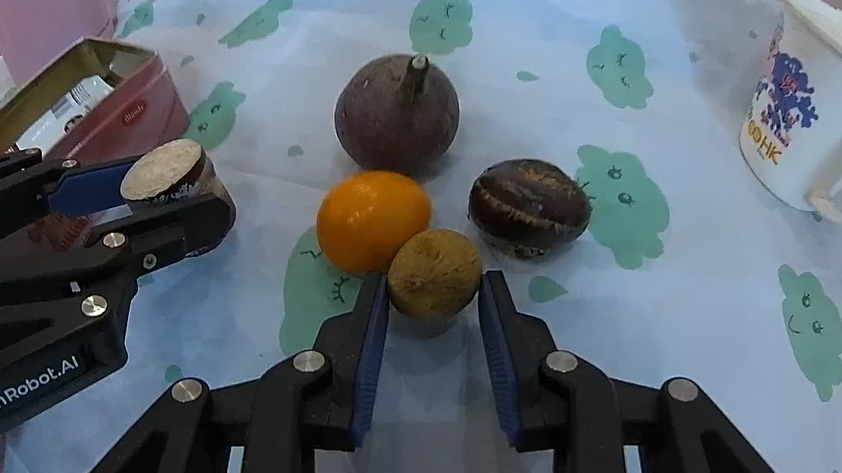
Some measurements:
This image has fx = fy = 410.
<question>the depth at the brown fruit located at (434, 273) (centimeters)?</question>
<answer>The camera is 11.0 cm from the brown fruit located at (434, 273).</answer>
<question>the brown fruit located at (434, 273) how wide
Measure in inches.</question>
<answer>It measures about 1.2 in.</answer>
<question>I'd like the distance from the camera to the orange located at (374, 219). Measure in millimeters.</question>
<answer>Looks like 128 mm.</answer>
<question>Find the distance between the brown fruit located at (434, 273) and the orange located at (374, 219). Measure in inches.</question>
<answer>~1.1 in</answer>
